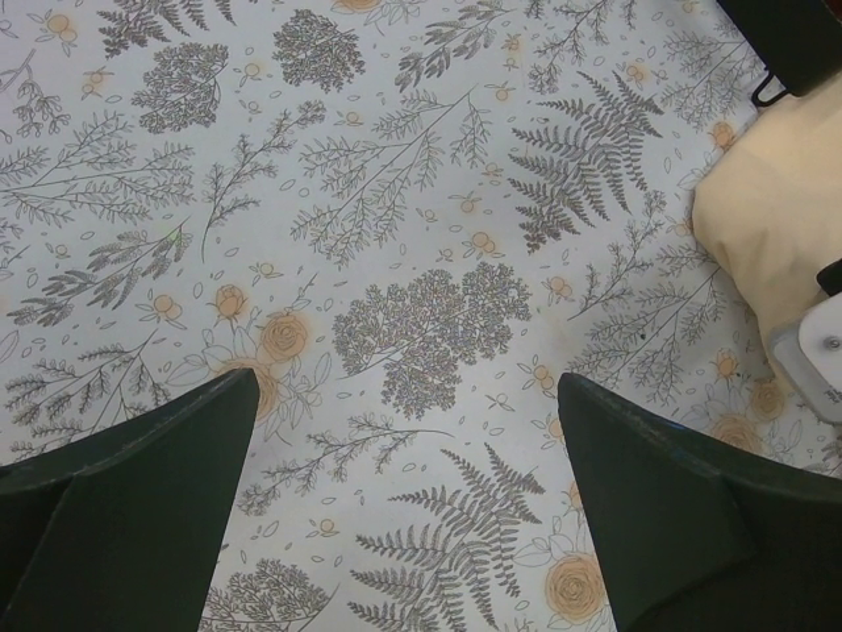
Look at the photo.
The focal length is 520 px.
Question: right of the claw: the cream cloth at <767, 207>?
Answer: Yep

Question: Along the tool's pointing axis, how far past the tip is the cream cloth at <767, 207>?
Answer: The approach-axis offset between the TCP and the cream cloth at <767, 207> is 19.7 cm.

